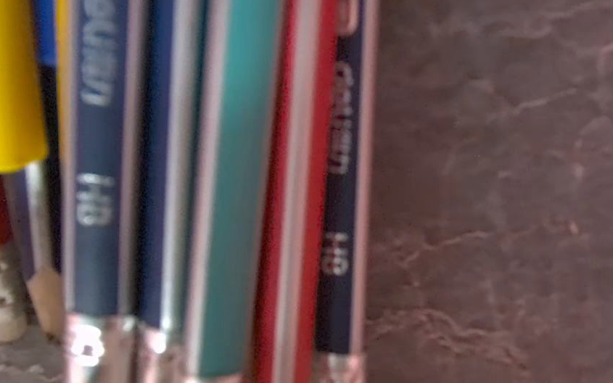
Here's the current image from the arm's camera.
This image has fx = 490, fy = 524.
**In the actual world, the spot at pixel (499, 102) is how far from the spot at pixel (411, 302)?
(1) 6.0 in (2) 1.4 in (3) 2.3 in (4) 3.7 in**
(2)

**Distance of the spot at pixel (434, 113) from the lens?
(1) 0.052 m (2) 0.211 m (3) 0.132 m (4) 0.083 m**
(4)

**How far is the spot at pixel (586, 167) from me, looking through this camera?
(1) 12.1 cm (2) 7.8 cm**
(2)

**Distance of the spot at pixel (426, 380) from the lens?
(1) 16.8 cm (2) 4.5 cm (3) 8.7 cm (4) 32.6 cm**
(3)

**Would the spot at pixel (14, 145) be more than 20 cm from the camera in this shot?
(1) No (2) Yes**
(1)

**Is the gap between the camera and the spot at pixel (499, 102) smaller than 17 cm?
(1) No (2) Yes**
(2)

